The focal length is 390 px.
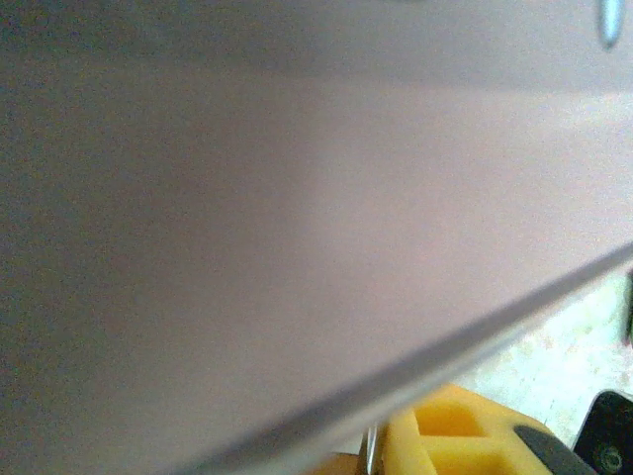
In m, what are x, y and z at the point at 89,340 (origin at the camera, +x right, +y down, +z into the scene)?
(-0.051, 0.023, 0.090)

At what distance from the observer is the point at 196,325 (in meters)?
0.104

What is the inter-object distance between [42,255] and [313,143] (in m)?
0.076

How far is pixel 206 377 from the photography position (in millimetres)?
107

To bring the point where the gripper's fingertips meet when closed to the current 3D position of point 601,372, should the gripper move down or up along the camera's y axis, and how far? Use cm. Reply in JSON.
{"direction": "down", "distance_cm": 7.4}

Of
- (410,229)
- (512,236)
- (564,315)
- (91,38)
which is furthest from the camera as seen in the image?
(564,315)

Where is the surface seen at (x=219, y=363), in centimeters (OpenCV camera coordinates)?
(-2.5, 3.4, 10.8)

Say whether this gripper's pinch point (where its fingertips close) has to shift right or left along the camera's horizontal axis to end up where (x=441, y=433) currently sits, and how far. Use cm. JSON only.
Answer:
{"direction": "right", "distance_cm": 2.2}

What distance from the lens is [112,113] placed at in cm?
9.0

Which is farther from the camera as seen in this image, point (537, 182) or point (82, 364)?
point (537, 182)

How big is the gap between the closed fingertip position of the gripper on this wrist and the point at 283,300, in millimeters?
30

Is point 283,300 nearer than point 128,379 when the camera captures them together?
No

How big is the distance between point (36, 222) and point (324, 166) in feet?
0.250

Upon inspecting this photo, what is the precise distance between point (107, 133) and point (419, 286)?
12.0cm

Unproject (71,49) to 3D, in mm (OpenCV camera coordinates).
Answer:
(-54, -43, 87)

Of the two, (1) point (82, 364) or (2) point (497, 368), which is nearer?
(1) point (82, 364)

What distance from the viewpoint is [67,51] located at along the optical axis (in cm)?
8.6

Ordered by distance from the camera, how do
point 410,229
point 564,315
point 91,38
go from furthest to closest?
point 564,315, point 410,229, point 91,38

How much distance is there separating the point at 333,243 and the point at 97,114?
0.073 m

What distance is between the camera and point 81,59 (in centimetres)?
8.8

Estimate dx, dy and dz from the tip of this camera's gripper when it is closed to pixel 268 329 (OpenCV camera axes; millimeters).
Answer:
(-13, -8, 22)

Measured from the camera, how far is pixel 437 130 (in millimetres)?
153

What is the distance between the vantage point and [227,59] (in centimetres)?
10.5

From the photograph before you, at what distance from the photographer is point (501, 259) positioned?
0.190 meters

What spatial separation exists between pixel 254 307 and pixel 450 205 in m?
0.095

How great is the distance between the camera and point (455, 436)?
60 millimetres

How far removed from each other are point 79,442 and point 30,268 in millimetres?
43
